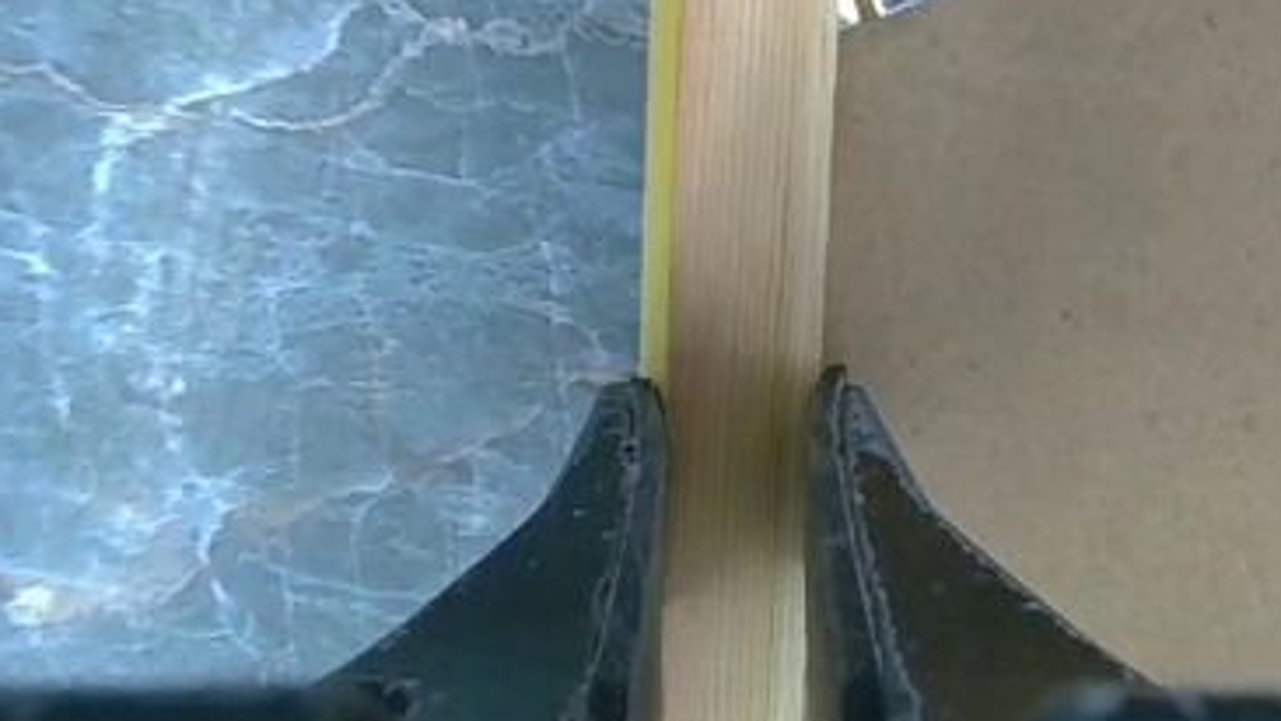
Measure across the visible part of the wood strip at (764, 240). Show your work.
Real span ~ 1.7 cm
Edge pixels: (666, 236), (827, 243)
Span in pixels = sqrt((827 - 666)**2 + (243 - 236)**2) = 161 px
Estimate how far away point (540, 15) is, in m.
0.191
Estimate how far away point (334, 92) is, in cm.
19.2
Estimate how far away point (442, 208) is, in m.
0.195
